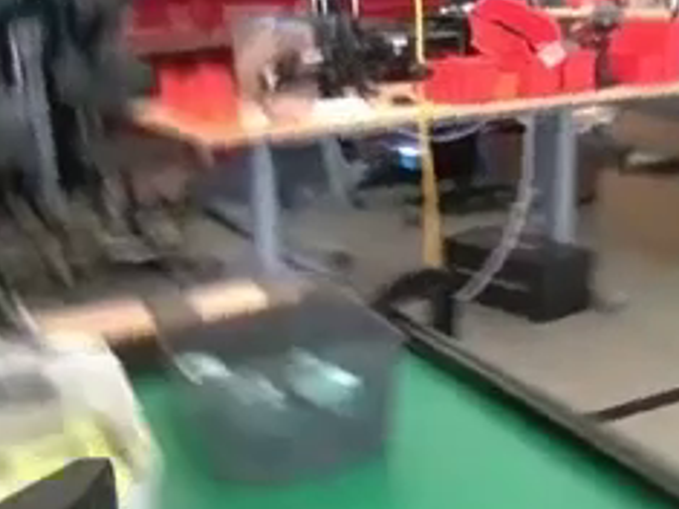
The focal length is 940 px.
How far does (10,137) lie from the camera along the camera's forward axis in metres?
3.706

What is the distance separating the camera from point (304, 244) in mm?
3799

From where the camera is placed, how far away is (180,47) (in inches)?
155.68

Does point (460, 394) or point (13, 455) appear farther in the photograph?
point (460, 394)

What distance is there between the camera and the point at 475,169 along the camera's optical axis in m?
4.223

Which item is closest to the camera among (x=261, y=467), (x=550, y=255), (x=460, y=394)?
(x=261, y=467)

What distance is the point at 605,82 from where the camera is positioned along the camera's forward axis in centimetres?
314.1

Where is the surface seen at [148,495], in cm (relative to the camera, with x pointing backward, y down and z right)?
(-44.4, 11.8, -9.3)

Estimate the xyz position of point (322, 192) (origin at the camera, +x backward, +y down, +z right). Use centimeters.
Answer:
(-371.3, -23.8, -7.2)

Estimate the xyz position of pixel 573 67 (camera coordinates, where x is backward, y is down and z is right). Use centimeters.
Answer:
(-302.2, -58.3, 73.7)

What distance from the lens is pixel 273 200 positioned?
2.939 m

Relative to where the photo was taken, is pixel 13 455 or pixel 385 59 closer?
pixel 13 455

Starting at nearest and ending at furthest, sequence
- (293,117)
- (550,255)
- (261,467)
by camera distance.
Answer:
(261,467)
(293,117)
(550,255)

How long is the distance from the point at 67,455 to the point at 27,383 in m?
0.058

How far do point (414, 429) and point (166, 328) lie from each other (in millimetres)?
194

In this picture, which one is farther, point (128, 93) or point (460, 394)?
point (128, 93)

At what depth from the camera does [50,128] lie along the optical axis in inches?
146.80

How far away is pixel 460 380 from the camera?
730 millimetres

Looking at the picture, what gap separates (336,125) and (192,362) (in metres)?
1.974

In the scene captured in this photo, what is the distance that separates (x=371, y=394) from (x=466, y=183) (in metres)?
3.677

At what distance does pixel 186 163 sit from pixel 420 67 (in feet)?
4.023

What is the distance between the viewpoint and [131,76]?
11.273 ft

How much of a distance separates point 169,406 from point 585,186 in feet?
11.611
